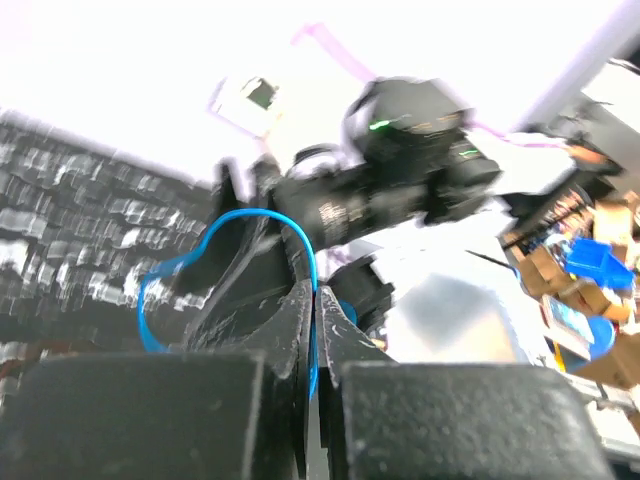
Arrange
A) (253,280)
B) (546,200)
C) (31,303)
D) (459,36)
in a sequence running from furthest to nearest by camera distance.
(459,36) → (546,200) → (31,303) → (253,280)

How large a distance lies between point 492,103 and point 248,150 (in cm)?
50.5

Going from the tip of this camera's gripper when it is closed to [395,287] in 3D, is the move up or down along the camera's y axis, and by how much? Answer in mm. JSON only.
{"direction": "down", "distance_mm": 37}

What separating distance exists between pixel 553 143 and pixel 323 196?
0.352 m

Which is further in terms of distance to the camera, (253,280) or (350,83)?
(350,83)

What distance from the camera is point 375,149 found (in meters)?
0.257

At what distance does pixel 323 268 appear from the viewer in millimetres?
632

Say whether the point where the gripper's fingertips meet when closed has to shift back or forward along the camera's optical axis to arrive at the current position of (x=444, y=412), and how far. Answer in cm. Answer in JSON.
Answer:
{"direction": "back", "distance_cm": 11.2}

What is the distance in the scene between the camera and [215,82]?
25.05 inches

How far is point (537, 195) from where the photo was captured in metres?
0.500

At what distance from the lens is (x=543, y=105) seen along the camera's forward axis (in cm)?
80.7

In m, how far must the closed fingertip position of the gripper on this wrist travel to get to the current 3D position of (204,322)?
0.118

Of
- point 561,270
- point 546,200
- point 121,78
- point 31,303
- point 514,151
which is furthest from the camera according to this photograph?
point 561,270

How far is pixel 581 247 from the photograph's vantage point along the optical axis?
9.060ft

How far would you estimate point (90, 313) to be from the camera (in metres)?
0.464

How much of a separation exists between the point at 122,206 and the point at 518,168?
54.2cm

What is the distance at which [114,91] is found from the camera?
0.640 meters

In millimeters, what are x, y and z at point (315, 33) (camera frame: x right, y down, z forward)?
(-9, -324, 596)

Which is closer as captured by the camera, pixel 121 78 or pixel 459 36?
pixel 121 78

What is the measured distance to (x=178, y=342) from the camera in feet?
1.608

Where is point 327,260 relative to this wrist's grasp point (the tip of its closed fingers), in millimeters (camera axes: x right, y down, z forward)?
(12, 8, 498)

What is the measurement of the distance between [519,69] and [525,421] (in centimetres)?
88.3

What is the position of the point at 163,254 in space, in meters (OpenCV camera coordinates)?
(-0.230, 0.016, 0.567)

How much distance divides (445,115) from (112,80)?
59.8cm

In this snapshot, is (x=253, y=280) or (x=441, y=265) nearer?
(x=253, y=280)

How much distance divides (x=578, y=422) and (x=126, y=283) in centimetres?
55.5

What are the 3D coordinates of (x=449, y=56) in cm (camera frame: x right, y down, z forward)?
(24.3, -35.6, 73.5)
